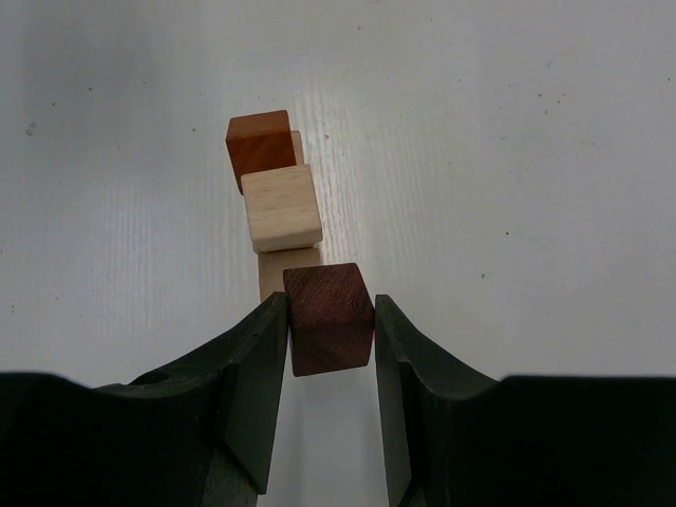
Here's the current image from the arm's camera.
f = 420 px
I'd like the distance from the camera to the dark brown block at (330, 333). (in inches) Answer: The distance from the camera to the dark brown block at (330, 333) is 5.7 in.
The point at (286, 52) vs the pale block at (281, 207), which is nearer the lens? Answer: Comparing the point at (286, 52) with the pale block at (281, 207), the nearer to the camera is the pale block at (281, 207).
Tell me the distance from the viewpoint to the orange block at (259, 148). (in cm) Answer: The orange block at (259, 148) is at a depth of 19.1 cm.
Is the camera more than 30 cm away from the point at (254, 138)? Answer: no
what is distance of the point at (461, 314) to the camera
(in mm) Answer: The distance between the lens and the point at (461, 314) is 243 mm.
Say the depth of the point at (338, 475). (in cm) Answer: The point at (338, 475) appears at a camera distance of 22.6 cm.
